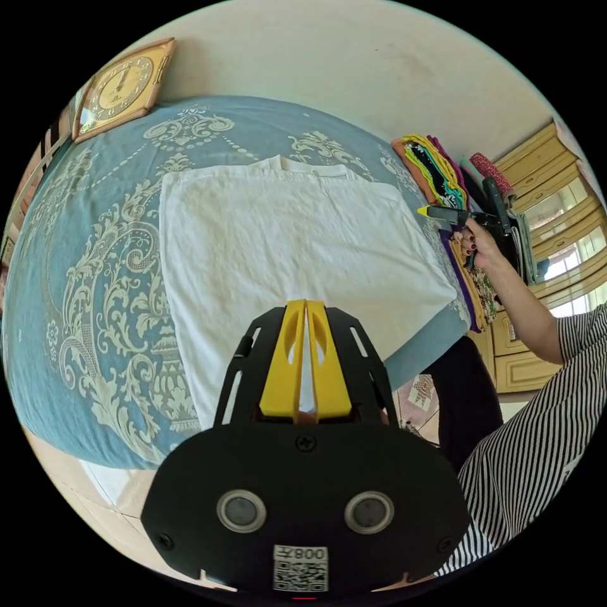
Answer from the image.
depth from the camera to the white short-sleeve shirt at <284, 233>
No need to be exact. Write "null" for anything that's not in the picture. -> approximately 29 cm
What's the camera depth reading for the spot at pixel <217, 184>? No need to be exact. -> approximately 26 cm
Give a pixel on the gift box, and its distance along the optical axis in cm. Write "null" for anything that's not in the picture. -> null
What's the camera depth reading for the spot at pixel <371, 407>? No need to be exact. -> approximately 6 cm
